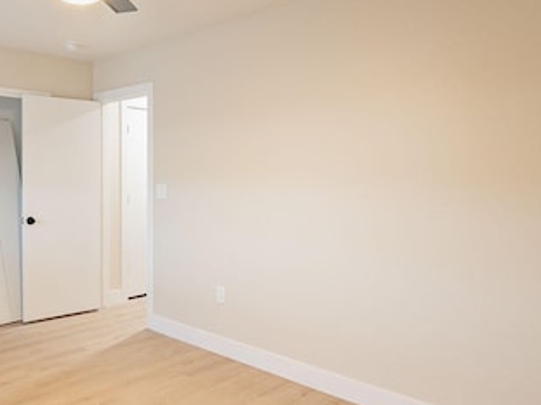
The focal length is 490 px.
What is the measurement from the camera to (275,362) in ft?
11.3

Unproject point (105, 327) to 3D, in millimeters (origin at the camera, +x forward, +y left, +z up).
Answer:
(4154, 1449, -1090)

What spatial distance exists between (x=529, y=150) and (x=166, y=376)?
2.45 m

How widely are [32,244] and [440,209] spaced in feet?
10.8

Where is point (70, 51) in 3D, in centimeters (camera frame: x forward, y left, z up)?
(420, 183, 139)

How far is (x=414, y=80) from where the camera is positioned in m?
2.83

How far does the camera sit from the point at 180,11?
130 inches

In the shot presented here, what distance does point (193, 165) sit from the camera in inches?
154

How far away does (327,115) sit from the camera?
316 centimetres

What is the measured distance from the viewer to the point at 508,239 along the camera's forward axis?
2.62 metres

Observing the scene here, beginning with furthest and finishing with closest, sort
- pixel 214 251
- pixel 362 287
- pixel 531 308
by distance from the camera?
pixel 214 251 → pixel 362 287 → pixel 531 308

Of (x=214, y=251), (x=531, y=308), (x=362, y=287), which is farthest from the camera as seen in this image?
(x=214, y=251)

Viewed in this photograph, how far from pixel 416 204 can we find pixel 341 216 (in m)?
0.45

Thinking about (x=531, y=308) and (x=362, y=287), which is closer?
(x=531, y=308)

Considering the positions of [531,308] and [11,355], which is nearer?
[531,308]

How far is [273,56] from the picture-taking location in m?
3.38

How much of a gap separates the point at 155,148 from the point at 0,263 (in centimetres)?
175

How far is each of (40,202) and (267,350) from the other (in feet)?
7.75

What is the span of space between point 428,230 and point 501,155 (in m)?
0.51

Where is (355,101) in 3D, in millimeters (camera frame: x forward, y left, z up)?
(3043, -481, 605)

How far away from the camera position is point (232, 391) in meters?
3.11

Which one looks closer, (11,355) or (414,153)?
(414,153)

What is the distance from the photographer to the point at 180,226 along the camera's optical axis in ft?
13.2
